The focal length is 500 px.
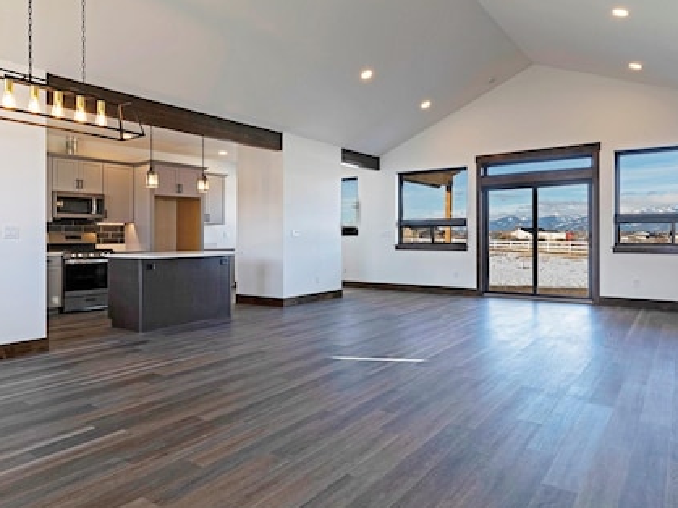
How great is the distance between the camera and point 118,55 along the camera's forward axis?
15.7 ft

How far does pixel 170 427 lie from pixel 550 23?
5813 millimetres

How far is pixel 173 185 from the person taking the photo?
9241 mm

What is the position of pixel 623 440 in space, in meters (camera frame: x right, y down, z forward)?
(1.58, 1.03, 2.86)

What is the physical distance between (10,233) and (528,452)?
15.4 ft

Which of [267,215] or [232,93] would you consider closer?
[232,93]

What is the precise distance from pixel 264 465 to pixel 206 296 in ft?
13.6

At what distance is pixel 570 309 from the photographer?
7455mm

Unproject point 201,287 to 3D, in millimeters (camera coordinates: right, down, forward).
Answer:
(-1757, 411, 6406)

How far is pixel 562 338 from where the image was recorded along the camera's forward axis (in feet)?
18.0

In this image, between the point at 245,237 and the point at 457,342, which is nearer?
the point at 457,342

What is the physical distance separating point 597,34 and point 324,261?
517 cm

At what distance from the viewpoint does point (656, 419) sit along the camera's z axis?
3175 mm

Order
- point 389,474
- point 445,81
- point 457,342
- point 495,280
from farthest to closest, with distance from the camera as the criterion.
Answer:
1. point 495,280
2. point 445,81
3. point 457,342
4. point 389,474

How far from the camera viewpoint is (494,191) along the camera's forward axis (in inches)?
353

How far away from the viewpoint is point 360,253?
10.5 m

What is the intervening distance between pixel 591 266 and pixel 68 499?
25.7 ft

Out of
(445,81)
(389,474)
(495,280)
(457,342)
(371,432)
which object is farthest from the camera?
(495,280)

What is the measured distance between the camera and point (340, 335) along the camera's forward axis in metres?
5.72

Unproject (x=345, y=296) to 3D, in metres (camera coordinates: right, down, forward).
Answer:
(0.11, 0.76, 9.13)

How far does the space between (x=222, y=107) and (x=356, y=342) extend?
348cm

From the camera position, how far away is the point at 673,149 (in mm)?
7320

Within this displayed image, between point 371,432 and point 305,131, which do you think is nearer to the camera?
point 371,432
